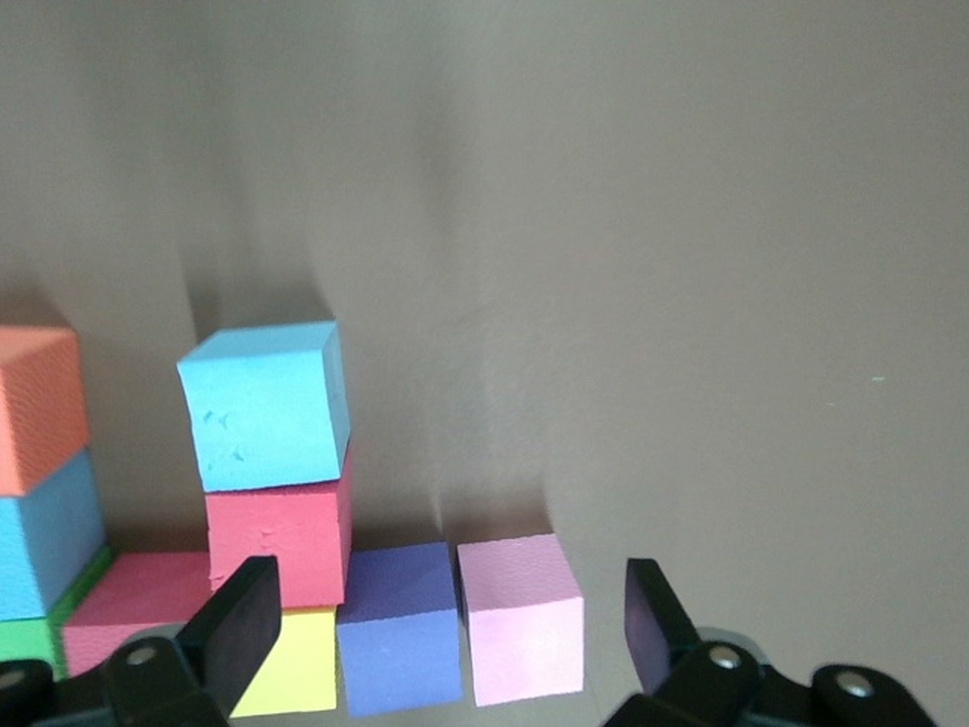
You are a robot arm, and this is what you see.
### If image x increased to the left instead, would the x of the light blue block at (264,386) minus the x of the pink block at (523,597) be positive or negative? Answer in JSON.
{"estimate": "positive"}

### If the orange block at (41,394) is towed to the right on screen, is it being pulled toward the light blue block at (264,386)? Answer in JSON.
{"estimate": "yes"}

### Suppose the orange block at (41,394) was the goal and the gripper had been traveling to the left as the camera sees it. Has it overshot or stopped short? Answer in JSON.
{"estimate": "stopped short"}

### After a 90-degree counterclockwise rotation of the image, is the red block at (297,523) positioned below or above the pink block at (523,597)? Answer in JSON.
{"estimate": "below"}

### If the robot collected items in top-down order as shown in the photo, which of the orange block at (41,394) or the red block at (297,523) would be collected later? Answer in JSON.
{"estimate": "the red block"}

